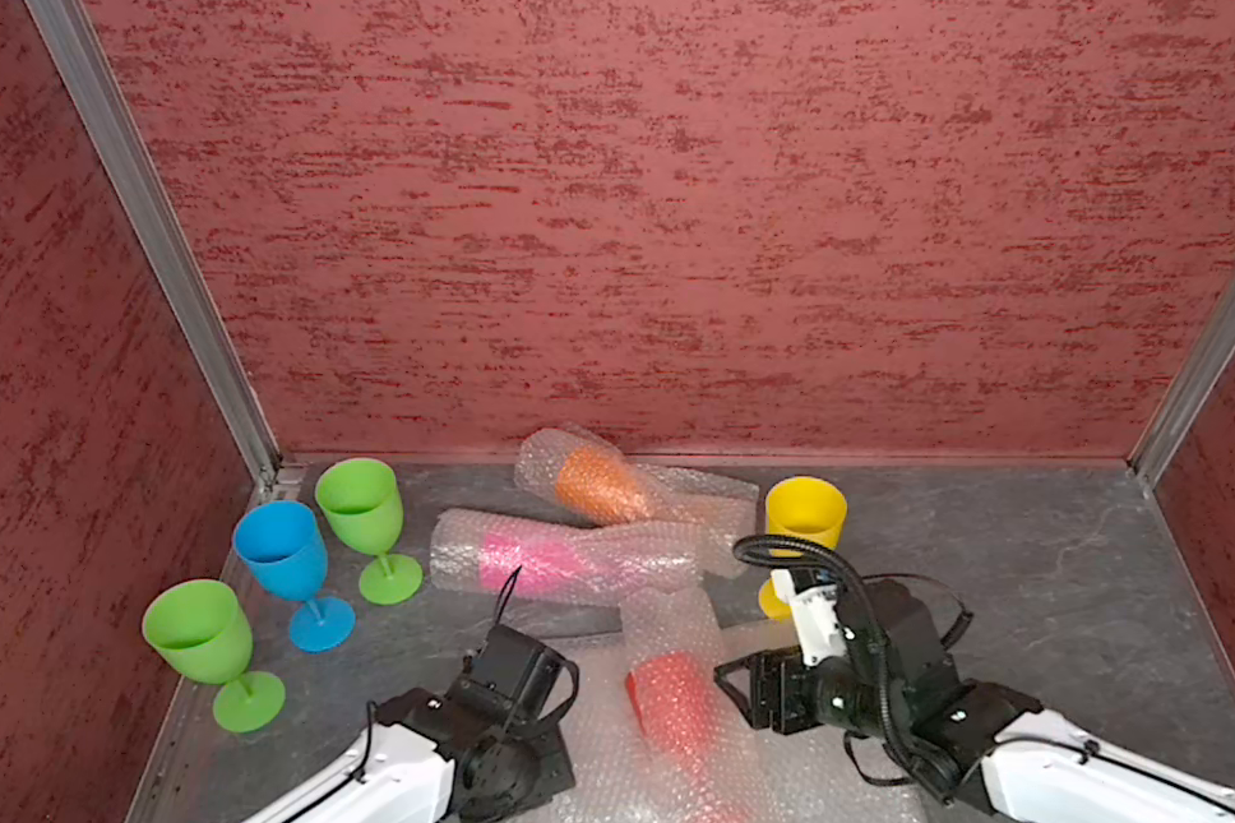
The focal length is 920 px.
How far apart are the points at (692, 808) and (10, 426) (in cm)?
67.4
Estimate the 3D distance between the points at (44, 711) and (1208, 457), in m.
1.304
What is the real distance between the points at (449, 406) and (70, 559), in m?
0.472
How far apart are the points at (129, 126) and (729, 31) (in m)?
0.590
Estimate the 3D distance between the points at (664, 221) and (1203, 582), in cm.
80.4
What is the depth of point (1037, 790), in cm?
58.0
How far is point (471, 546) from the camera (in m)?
1.034
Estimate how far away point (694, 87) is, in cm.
87.3
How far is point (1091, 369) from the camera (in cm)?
115.2
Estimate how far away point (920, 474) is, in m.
1.230
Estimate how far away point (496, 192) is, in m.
0.956
